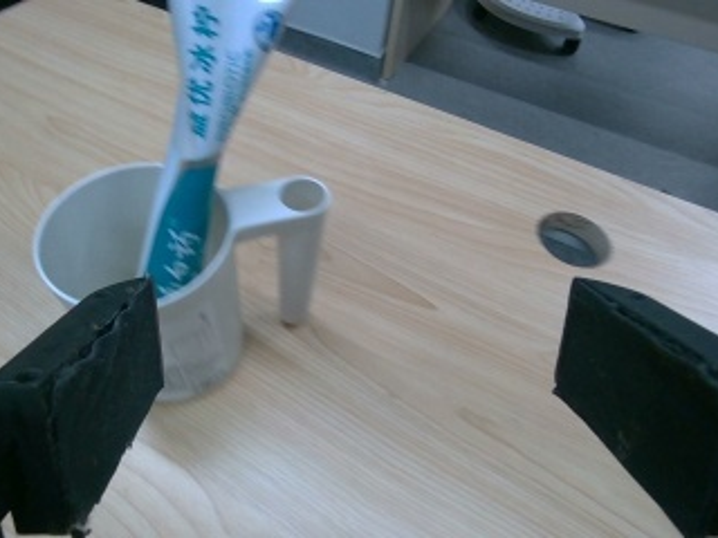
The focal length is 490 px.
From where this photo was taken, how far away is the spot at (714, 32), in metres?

1.117 metres

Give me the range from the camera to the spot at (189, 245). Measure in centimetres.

18.3 centimetres

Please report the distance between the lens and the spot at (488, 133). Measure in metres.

0.410 metres

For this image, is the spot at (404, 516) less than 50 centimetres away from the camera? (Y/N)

Y

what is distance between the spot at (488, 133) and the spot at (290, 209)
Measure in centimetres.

25.5 centimetres

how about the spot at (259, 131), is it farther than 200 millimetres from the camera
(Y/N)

Y

